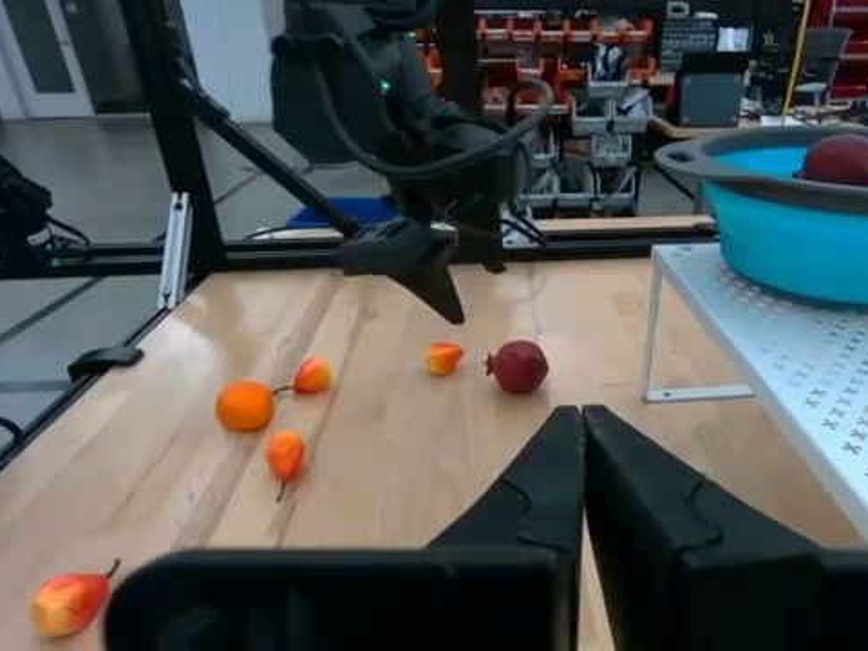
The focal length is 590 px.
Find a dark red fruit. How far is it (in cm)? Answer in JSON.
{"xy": [514, 364], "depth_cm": 50.4}
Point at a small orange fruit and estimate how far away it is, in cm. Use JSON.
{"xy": [246, 405], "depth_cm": 46.9}
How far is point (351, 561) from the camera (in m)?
0.034
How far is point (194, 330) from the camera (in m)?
0.633
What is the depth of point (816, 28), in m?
3.706
